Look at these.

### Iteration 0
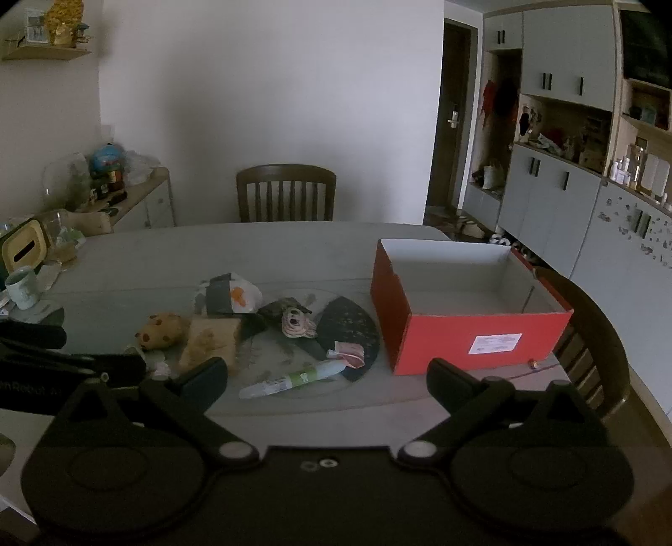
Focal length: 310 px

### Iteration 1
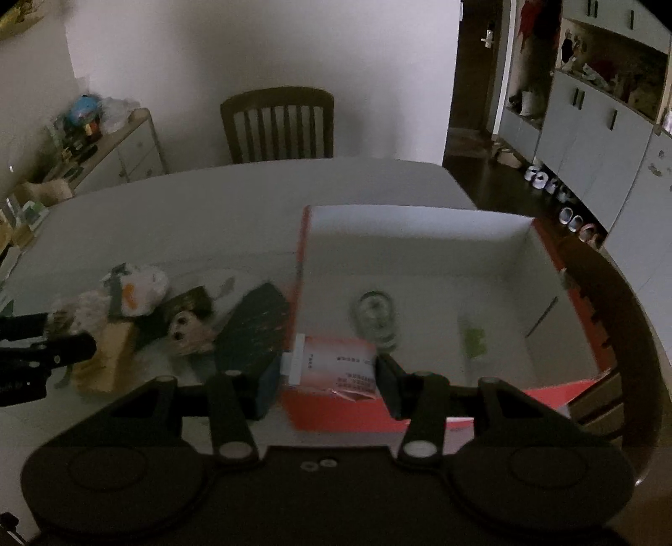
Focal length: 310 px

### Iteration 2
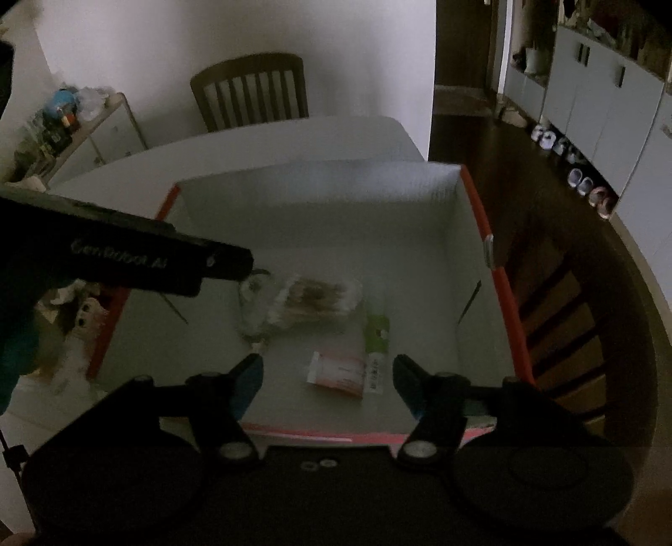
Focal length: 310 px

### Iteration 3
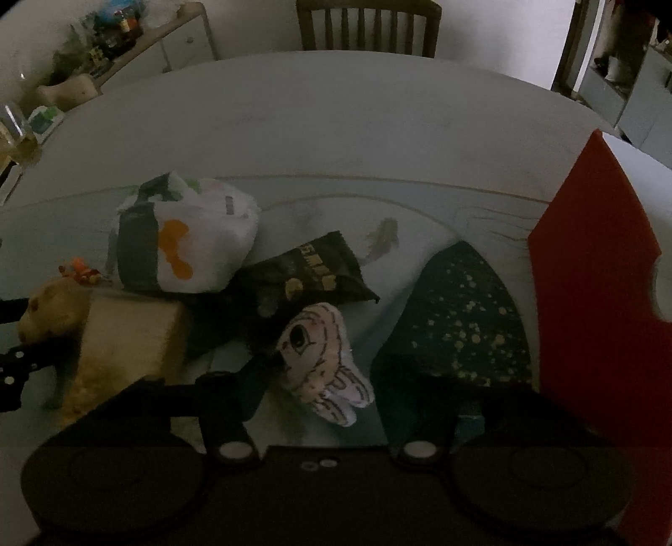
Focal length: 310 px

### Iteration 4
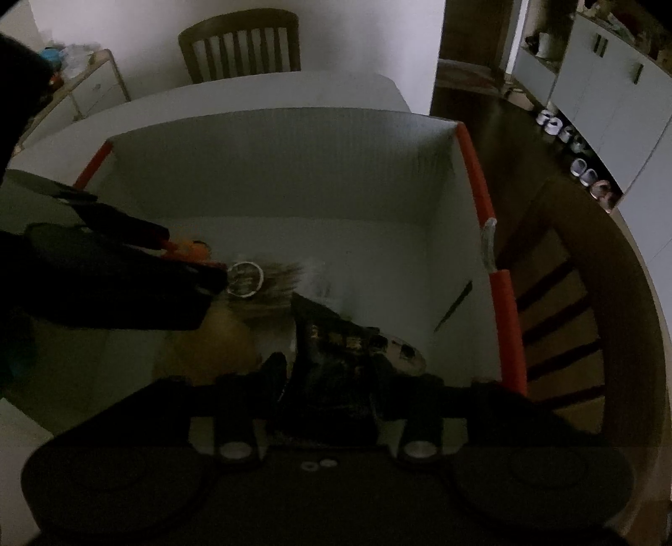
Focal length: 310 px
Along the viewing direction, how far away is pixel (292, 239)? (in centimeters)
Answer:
Approximately 26.1 cm.
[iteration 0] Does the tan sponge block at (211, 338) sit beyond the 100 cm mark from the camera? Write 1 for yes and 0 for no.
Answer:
0
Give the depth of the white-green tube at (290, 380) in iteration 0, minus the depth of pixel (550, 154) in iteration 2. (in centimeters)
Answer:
-131.9 cm.
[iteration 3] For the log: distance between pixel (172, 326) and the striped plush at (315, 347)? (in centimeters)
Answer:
Approximately 8.9 cm.
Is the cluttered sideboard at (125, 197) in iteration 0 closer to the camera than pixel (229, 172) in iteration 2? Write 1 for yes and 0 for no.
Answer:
0
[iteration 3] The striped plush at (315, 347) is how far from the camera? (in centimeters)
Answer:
Approximately 13.1 cm.
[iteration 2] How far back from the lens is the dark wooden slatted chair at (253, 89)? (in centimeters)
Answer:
Approximately 101.8 cm.
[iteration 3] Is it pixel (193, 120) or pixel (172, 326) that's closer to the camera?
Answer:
Pixel (172, 326).
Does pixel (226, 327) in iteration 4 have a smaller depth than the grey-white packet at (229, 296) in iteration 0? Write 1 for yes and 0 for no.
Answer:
1
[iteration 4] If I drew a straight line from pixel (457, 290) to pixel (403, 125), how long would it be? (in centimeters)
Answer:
Approximately 11.0 cm.
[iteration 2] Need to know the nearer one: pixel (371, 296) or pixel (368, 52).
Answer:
Pixel (371, 296).
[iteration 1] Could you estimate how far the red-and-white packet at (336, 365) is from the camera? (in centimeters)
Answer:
Approximately 12.6 cm.
